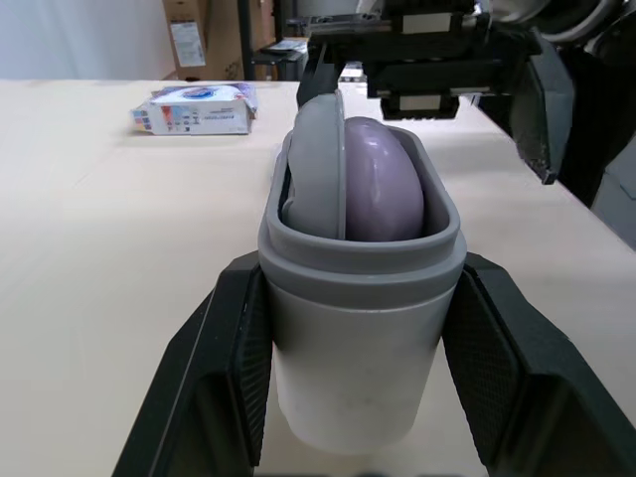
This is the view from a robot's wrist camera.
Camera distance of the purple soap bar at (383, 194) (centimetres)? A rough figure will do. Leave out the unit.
8
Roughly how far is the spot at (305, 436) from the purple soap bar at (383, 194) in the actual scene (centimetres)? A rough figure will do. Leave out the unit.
7
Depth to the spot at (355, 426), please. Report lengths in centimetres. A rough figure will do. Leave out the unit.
9
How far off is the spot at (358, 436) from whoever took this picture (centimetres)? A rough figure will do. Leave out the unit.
9
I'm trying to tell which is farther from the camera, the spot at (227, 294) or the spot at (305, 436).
spot at (305, 436)
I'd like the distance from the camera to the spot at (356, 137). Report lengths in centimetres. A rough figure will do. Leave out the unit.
8
